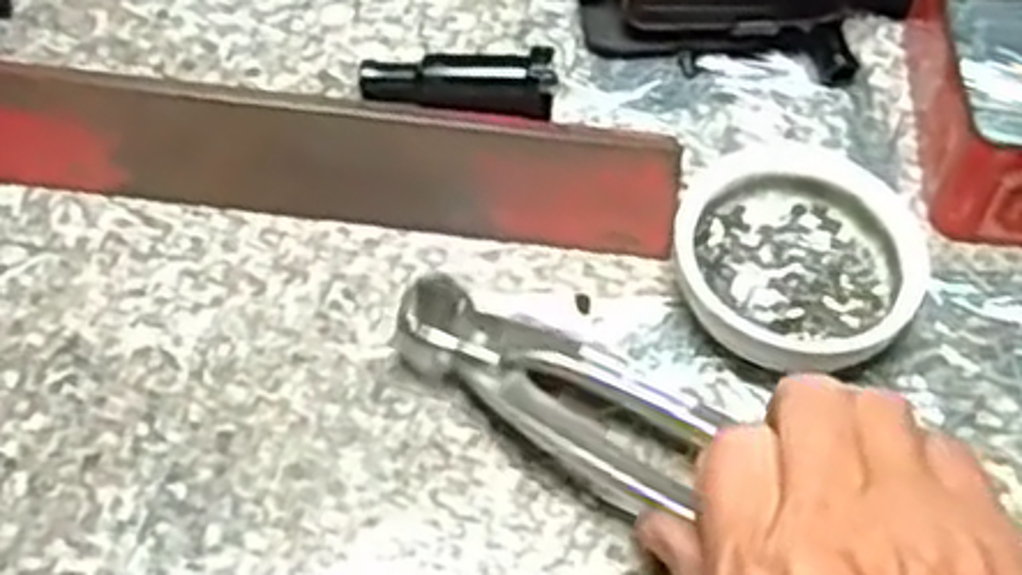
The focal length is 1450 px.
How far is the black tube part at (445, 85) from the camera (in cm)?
48.4
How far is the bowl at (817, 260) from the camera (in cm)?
43.9
